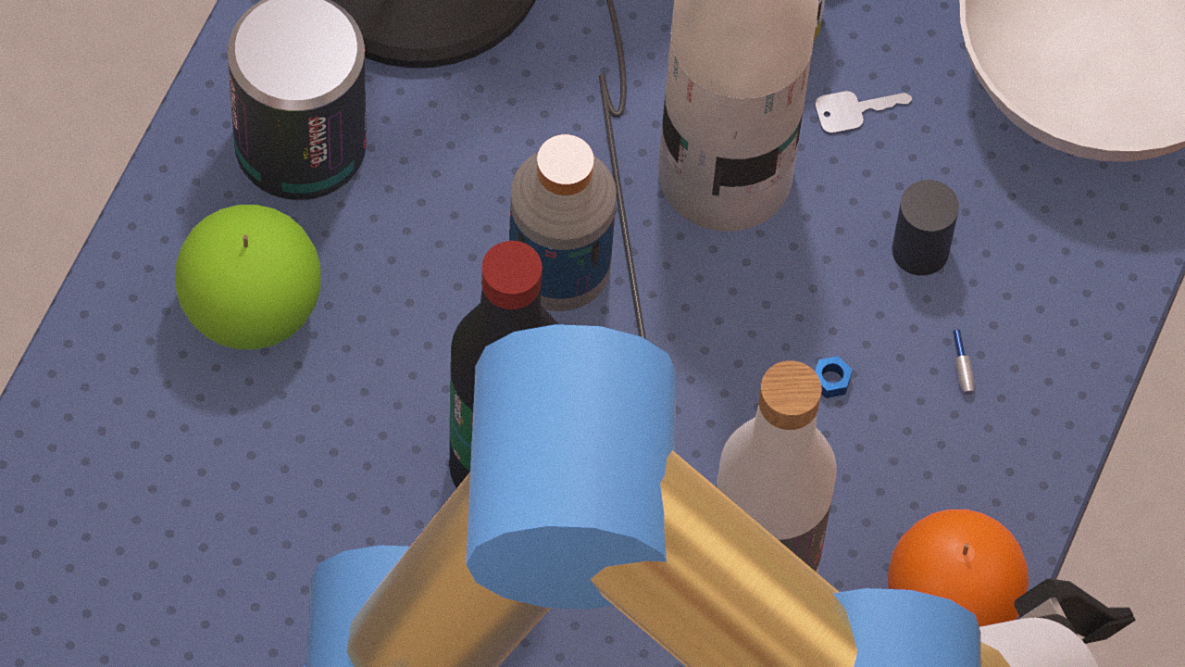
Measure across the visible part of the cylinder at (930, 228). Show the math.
Real span ≈ 3.1 cm
Endpoints: (897, 221), (953, 233)
Span in the image = √((953 − 897)² + (233 − 221)²) = 57 px
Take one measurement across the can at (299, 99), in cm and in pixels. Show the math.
Real span ≈ 7.3 cm
Endpoints: (230, 101), (365, 98)
Span in the image = √((365 − 230)² + (101 − 98)²) = 135 px
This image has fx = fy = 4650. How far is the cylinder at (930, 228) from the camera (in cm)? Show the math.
Depth = focal length × real span ÷ span in the image = 4650 × 3.1 ÷ 57 = 252.9 cm
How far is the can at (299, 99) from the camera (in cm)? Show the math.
Depth = focal length × real span ÷ span in the image = 4650 × 7.3 ÷ 135 = 251.4 cm
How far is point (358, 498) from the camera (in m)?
2.518
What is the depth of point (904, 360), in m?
2.567
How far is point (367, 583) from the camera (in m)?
2.335
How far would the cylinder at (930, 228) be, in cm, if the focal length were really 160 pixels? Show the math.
Depth = focal length × real span ÷ span in the image = 160 × 3.1 ÷ 57 = 8.7 cm
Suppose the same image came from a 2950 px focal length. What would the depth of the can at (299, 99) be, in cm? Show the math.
Depth = focal length × real span ÷ span in the image = 2950 × 7.3 ÷ 135 = 159.5 cm
